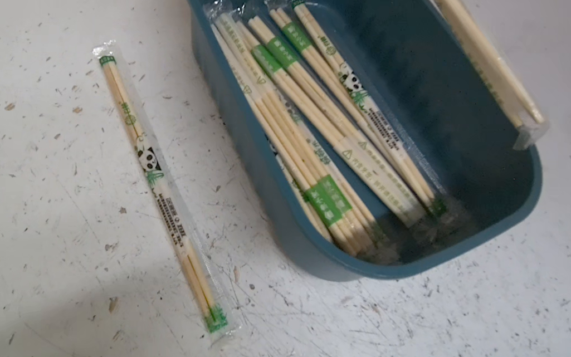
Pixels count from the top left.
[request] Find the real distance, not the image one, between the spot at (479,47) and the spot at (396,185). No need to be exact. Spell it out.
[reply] ninety-nine millimetres
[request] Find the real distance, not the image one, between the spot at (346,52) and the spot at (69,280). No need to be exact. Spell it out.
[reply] two hundred seventy millimetres
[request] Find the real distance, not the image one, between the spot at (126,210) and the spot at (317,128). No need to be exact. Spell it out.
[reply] one hundred fifty millimetres
